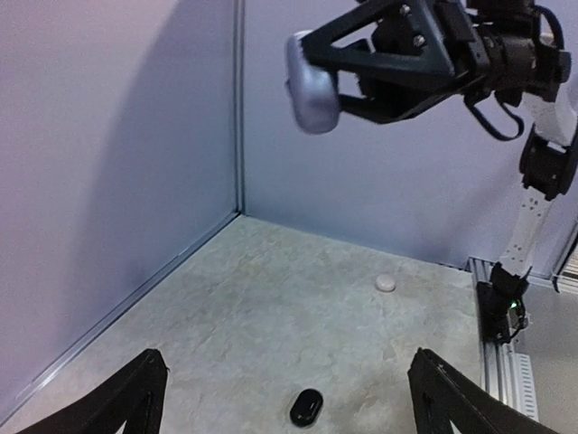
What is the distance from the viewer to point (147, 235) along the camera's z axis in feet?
2.123

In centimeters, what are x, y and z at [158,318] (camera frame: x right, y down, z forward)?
(-25.8, 21.4, 56.0)

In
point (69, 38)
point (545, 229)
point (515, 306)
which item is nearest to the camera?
point (69, 38)

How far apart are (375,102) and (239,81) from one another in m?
0.716

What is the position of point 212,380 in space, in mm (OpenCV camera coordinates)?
(-123, 278, 450)

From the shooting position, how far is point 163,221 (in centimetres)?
69.5

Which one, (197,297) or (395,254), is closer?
(197,297)

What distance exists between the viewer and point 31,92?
1.063ft

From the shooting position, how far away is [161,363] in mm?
91

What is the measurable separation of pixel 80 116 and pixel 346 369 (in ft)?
2.066

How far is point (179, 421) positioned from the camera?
1.228 ft

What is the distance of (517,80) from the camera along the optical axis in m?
0.178

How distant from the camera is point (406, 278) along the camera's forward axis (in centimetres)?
70.3

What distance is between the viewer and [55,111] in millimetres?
375

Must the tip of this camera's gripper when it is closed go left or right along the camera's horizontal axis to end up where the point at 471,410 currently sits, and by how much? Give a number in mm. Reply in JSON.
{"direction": "right", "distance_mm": 45}

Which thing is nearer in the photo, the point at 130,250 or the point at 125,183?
the point at 125,183

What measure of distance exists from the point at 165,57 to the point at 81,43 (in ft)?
0.689

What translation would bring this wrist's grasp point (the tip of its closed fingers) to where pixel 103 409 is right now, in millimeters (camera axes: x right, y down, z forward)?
(-45, -4, -37)

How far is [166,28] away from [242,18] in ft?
0.920

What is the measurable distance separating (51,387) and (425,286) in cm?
81.9

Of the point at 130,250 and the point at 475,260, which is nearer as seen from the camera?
the point at 130,250

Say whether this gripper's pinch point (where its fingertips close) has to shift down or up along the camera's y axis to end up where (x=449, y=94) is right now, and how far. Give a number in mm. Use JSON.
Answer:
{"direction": "up", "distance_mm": 127}

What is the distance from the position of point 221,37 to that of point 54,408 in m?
0.901

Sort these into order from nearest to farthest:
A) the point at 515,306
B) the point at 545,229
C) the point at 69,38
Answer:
the point at 69,38, the point at 515,306, the point at 545,229

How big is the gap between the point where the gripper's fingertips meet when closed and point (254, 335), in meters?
0.489

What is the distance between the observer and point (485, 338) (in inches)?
20.16

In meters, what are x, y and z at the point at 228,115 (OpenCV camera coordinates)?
(-0.168, -0.279, 0.844)
